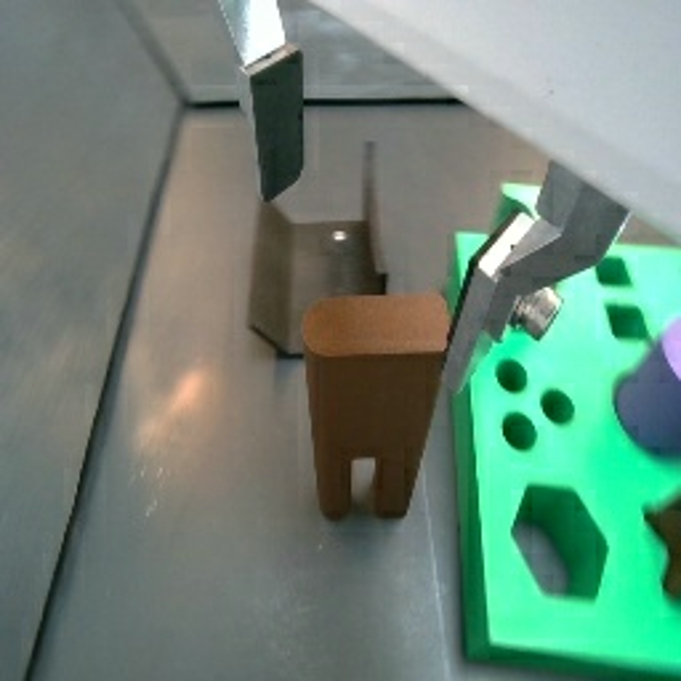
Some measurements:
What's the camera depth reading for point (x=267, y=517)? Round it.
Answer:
Point (x=267, y=517) sits about 29 cm away.
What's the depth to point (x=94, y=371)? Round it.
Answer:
I'd estimate 33 cm.
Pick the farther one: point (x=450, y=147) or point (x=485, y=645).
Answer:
Point (x=450, y=147), I'd say.
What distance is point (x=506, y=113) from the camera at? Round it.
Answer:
Estimated at 7 cm.
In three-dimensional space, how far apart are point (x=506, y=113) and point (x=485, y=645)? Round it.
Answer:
It comes to 22 cm.
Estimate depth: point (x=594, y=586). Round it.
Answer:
About 23 cm from the camera.
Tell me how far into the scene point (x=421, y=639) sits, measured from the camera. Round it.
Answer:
26 cm.
